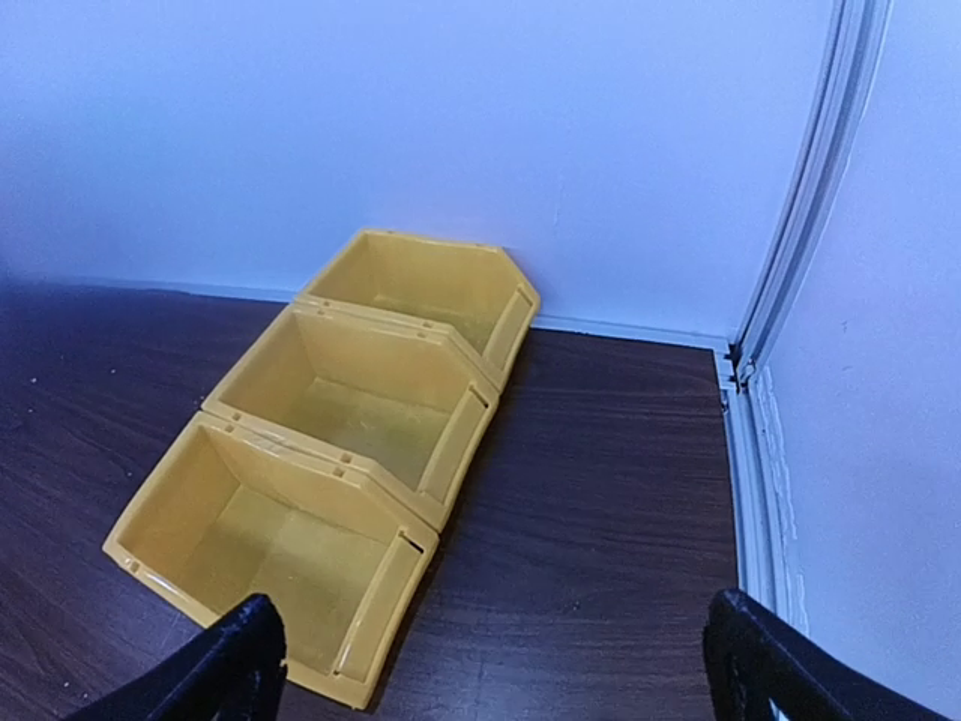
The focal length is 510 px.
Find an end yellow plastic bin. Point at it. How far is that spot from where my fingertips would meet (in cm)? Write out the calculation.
Where the fingertips would meet: at (496, 630), depth ~ 9.2 cm
End yellow plastic bin: at (466, 289), depth ~ 47.3 cm
Forward = object depth - fingertip depth = 47.3 - 9.2 = 38.1 cm
Right of the fingertips ~ -2.2 cm
Down from the fingertips ~ -11.8 cm
Distance = sqrt(forward**2 + right**2 + down**2) = sqrt(38.1**2 + (-2.2)**2 + (-11.8)**2) = 39.9 cm
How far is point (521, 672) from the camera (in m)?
0.27
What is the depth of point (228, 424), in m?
0.31
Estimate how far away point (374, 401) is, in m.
0.42
